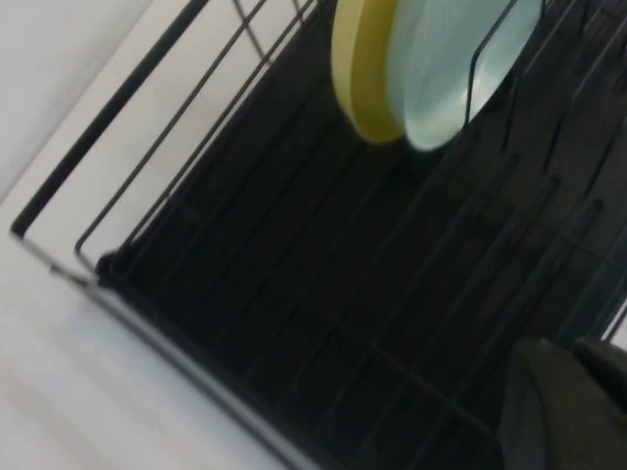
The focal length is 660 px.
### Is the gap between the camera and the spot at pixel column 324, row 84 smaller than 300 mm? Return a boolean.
false

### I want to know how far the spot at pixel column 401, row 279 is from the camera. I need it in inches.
17.4 in, roughly.

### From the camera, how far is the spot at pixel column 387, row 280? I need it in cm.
Roughly 44.4 cm from the viewpoint.

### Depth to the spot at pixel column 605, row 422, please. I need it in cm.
8.6 cm, roughly.

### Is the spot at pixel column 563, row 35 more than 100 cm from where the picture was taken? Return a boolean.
false

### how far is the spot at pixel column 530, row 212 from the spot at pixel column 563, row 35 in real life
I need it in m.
About 0.132 m.

